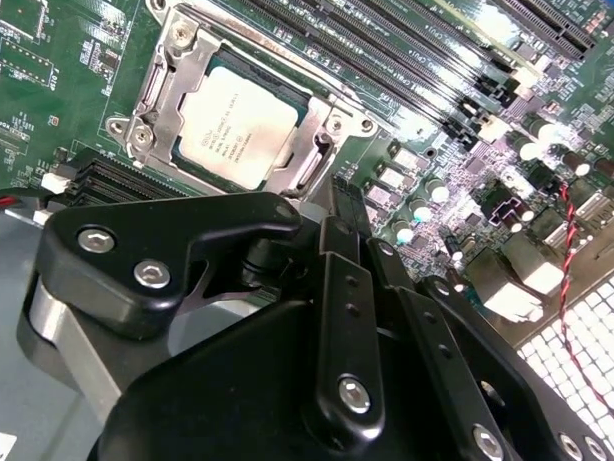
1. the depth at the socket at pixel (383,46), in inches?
approximately 6.0 inches
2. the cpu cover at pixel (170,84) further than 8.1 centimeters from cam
yes
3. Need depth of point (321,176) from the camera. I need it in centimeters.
approximately 17.5 centimeters
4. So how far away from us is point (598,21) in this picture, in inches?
approximately 5.8 inches
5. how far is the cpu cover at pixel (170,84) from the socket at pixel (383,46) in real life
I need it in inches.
approximately 3.3 inches
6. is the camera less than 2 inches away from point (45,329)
no
